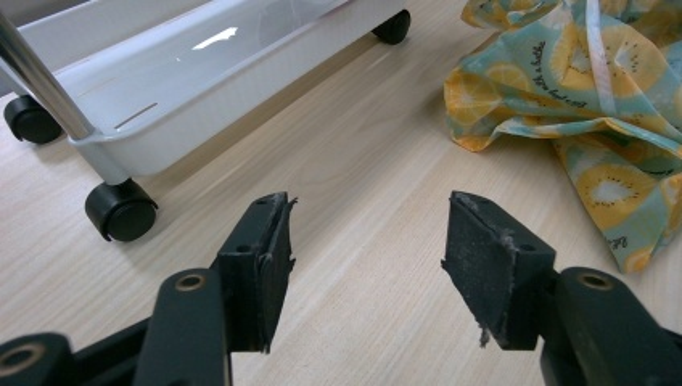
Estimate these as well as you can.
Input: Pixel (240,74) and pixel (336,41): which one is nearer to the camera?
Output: pixel (240,74)
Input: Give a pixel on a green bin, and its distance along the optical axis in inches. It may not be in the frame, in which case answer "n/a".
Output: n/a
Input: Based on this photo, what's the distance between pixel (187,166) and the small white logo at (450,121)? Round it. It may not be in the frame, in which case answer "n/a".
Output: n/a
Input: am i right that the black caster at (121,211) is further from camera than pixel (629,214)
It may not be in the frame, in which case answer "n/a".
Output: yes
